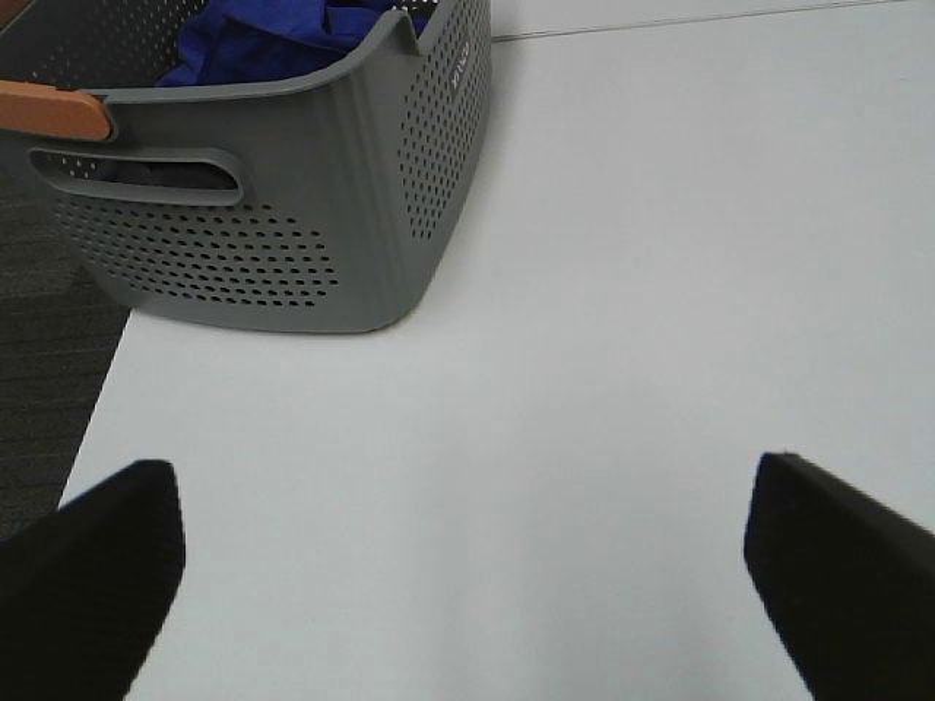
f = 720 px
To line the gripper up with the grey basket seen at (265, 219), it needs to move 4.1 in left.
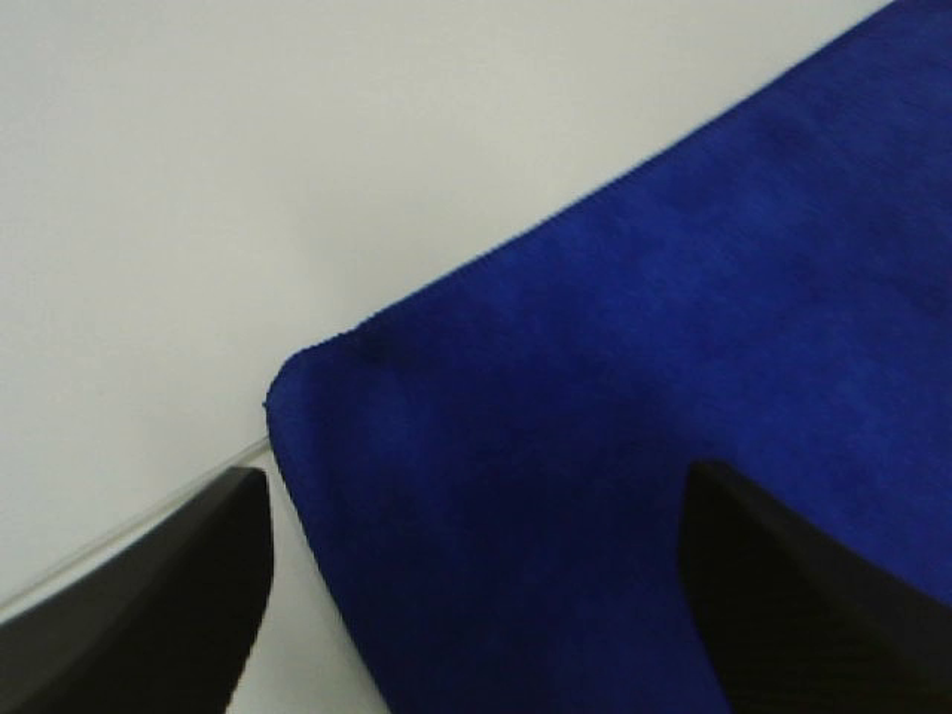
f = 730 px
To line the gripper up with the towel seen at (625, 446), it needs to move 1.8 in right.
